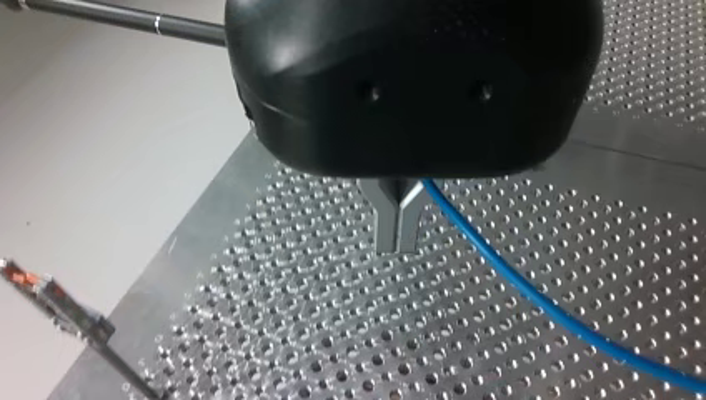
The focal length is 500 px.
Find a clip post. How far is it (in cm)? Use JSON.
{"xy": [57, 304], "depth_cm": 23.3}
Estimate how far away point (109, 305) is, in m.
0.415
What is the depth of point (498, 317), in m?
0.384
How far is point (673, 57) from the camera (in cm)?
57.5
